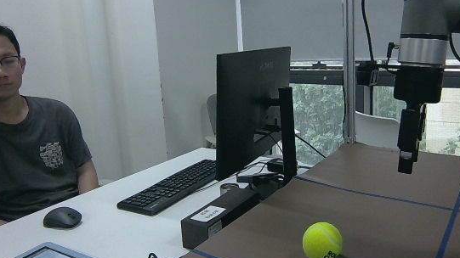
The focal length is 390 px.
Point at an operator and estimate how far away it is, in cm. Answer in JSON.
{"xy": [30, 149], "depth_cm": 142.0}
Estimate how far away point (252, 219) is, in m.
0.85
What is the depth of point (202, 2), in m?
2.59
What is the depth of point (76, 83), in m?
2.52
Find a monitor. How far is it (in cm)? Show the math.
Pixel: (252, 108)
Opposite edges: (253, 50), (253, 160)
Size in pixels = 160 - 50 = 110 px
True size: about 32.0 cm
Depth = focal length * true size / size in pixels = 390 * 32.0 / 110 = 113.5 cm
